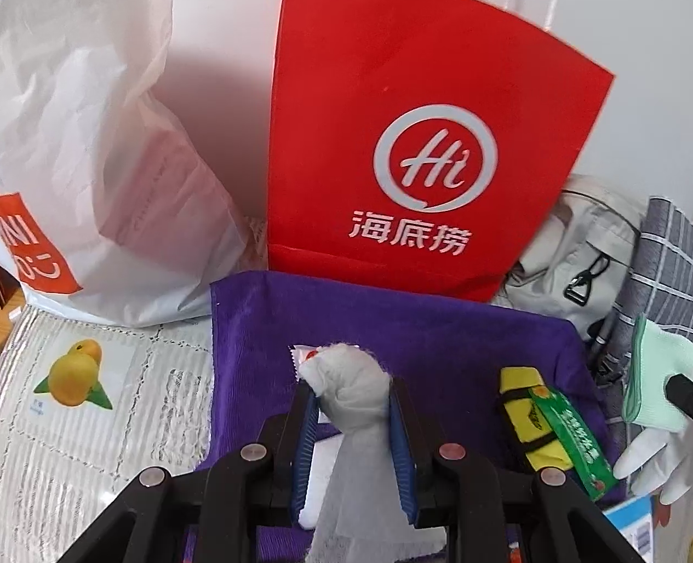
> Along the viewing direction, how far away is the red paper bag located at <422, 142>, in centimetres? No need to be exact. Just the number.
20
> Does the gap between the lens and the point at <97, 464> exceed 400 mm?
No.
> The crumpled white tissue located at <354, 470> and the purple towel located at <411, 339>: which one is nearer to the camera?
crumpled white tissue
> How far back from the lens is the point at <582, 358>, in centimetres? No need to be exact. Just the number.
28
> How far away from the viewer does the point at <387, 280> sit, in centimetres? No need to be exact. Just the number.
30
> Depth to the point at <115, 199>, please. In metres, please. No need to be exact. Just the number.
0.14
